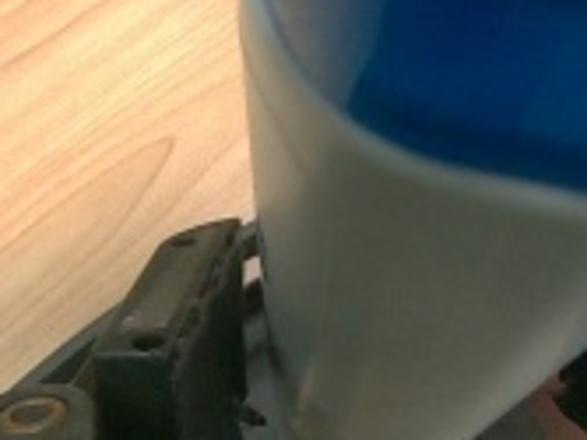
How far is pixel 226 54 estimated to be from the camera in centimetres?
22.1

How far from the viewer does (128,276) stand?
0.627 ft

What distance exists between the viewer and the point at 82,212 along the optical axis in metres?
0.199

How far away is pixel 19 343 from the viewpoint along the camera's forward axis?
184 millimetres

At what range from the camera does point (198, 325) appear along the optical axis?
83 millimetres

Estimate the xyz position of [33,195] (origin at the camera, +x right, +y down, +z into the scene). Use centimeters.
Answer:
(-6.7, -0.6, 20.1)

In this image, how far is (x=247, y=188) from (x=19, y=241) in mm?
59

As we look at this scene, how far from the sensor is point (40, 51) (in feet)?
0.728

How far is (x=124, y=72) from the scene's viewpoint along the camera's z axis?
0.717 feet

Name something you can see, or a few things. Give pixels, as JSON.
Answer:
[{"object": "grey-and-blue bottle", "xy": [472, 191]}]

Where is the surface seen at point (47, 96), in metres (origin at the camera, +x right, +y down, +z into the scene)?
(-0.067, -0.033, 0.215)

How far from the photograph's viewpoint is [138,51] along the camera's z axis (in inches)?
8.73
